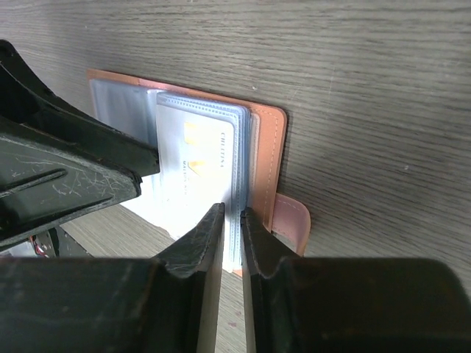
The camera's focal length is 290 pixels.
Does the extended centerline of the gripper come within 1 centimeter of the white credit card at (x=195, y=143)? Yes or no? no
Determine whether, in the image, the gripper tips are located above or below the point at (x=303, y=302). above
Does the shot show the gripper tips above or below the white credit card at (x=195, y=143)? below
